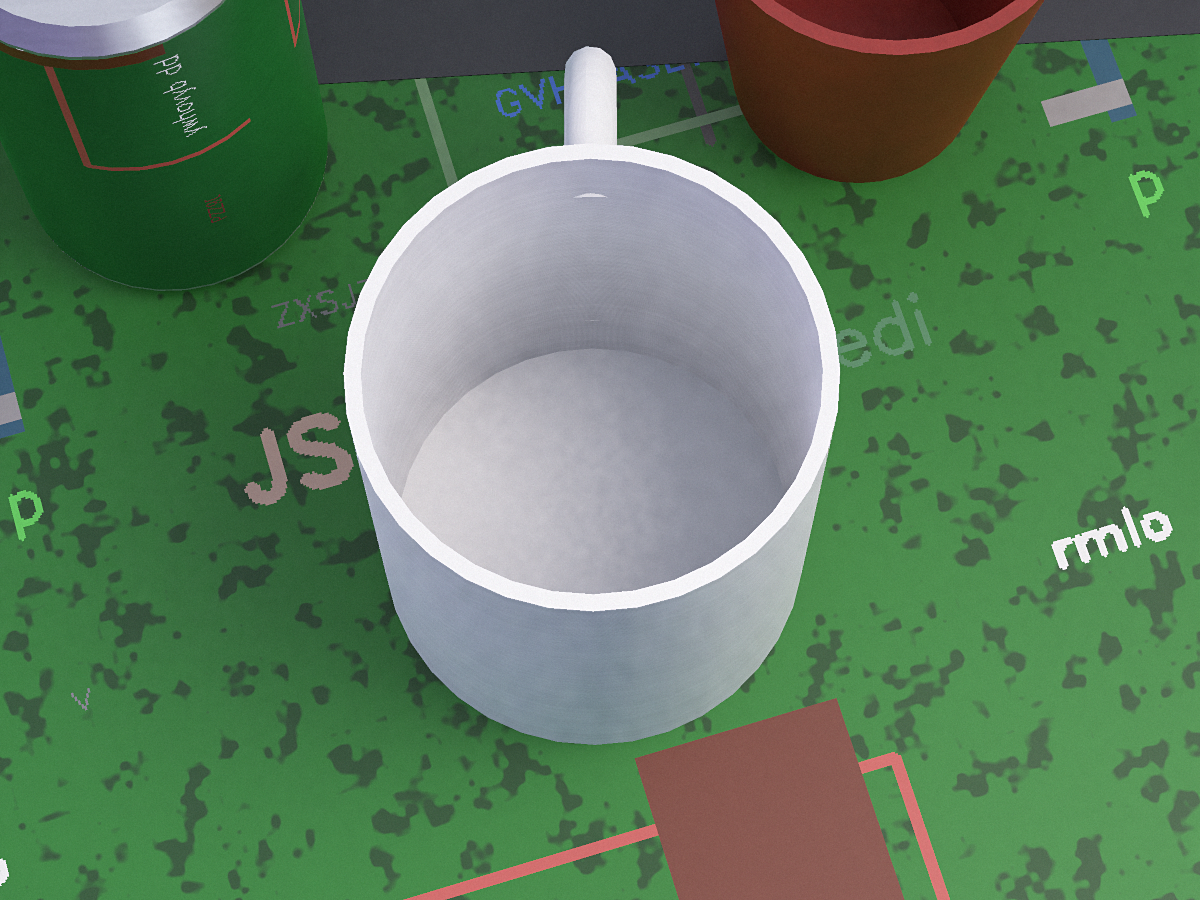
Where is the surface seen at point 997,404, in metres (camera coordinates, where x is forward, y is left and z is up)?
(0.647, -0.084, 0.010)

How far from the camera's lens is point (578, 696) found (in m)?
0.586

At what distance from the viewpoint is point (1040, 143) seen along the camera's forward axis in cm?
66.6

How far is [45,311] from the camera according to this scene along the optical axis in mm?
654

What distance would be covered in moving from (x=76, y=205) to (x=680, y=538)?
5.50 inches

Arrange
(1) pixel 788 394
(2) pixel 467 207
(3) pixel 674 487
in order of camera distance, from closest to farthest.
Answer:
(2) pixel 467 207 < (1) pixel 788 394 < (3) pixel 674 487

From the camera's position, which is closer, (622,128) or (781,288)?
(781,288)

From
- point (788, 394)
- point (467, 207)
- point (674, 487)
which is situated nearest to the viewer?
point (467, 207)

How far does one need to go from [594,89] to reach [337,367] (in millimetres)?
107

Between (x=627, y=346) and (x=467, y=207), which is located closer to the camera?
(x=467, y=207)

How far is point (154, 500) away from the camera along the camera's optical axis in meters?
0.641

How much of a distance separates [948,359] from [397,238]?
0.496ft

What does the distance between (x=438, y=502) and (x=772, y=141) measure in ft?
0.348

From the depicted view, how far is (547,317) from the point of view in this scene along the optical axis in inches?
24.64

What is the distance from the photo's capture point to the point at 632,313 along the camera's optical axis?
62.5 cm

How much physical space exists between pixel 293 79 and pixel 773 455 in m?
0.125

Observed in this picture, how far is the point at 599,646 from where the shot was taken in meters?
0.550

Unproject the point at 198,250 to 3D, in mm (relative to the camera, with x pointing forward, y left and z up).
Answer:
(632, 82, 41)

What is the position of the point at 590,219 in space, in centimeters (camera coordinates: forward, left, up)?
(58.0, 0.2, 4.3)

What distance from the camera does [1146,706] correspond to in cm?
62.7

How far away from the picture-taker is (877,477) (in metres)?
0.642

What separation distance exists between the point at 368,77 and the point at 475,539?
0.109 metres

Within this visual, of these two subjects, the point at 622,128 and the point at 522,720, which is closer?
the point at 522,720
